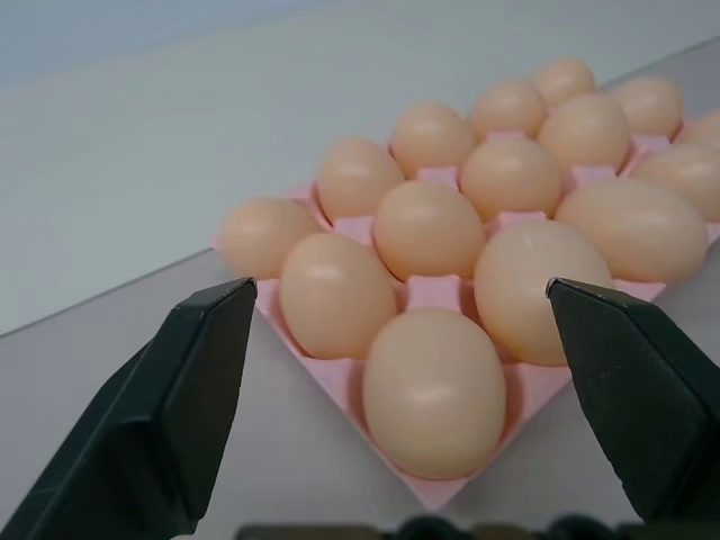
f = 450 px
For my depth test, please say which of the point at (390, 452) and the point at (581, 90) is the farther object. point at (581, 90)
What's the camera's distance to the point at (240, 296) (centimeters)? 9.4
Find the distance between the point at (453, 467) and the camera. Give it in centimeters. 10.2
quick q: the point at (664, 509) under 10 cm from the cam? Yes.
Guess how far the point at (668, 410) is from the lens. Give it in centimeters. 6.4
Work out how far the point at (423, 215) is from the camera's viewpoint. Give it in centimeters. 15.2
